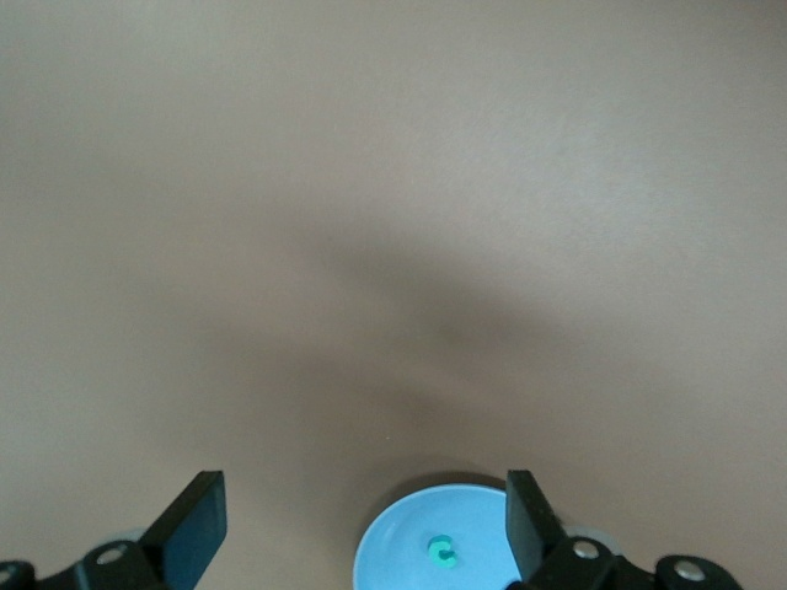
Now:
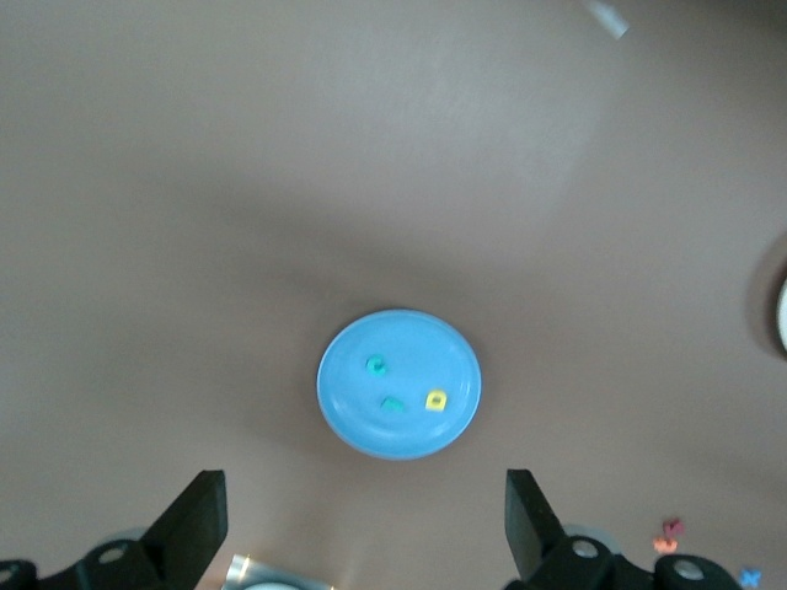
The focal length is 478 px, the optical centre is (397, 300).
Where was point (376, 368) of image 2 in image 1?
[443, 555]
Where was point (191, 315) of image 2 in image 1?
[211, 431]
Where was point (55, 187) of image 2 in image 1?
[83, 254]
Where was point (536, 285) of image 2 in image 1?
[712, 480]
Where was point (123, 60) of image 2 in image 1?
[176, 111]
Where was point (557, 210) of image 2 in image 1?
[764, 371]
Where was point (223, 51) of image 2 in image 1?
[293, 104]
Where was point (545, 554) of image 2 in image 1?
on the gripper
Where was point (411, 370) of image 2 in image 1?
[494, 566]
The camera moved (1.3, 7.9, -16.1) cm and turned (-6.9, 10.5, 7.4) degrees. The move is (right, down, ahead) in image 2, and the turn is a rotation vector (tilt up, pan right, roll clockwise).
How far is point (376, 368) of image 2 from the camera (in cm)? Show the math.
Match in image 1: (443, 555)
Lens distortion: small
Without the rotation = (443, 555) rotated by (6.9, -10.5, -7.4) degrees = (382, 482)
Parallax in y = 482 - 368 = 114 px
Pixels from centre = 482 - 300 = 182 px
Depth = (focal length * move down - pixels from centre * move ahead) / parallax = (478 * 7.9 - 182 * (-16.1)) / 114 = (3776.2 - (-2930.2)) / 114 = 6706.4 / 114 = 58.8 cm
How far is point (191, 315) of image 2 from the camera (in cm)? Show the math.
Match in image 1: (211, 431)
Lens distortion: small
Without the rotation = (211, 431) rotated by (6.9, -10.5, -7.4) degrees = (126, 410)
Parallax in y = 410 - 315 = 95 px
Pixels from centre = 410 - 300 = 110 px
Depth = (focal length * move down - pixels from centre * move ahead) / parallax = (478 * 7.9 - 110 * (-16.1)) / 95 = (3776.2 - (-1771)) / 95 = 5547.2 / 95 = 58.4 cm
